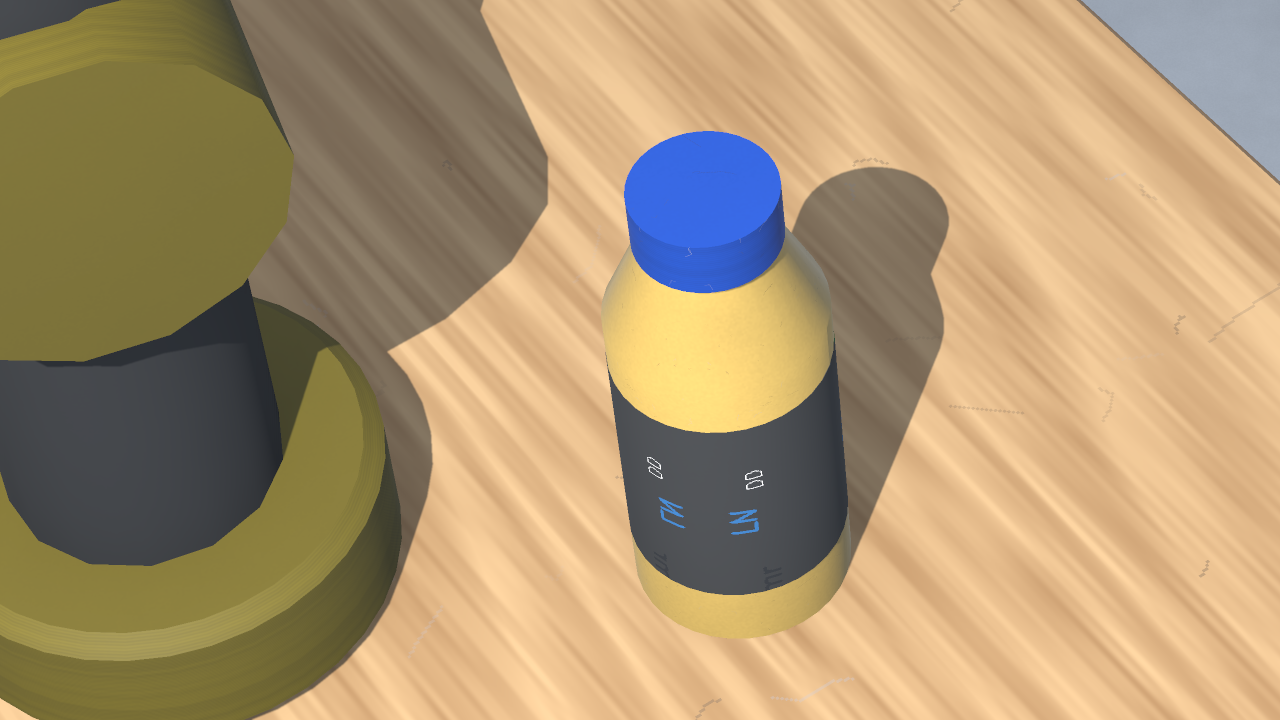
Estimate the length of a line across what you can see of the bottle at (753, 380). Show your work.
Real size ≈ 4.4 cm
Edge pixels: (612, 399), (836, 370)
Size in the image = √((836 - 612)² + (399 - 370)²) = 226 px
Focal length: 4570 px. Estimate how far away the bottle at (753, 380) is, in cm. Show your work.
Distance = focal length · real size / size in the image = 4570 · 4.4 / 226 = 89.0 cm
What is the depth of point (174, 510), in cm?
91.2
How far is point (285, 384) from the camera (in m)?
0.950
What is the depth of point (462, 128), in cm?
104.1
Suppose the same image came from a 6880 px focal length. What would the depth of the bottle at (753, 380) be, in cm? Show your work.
Distance = focal length · real size / size in the image = 6880 · 4.4 / 226 = 133.9 cm
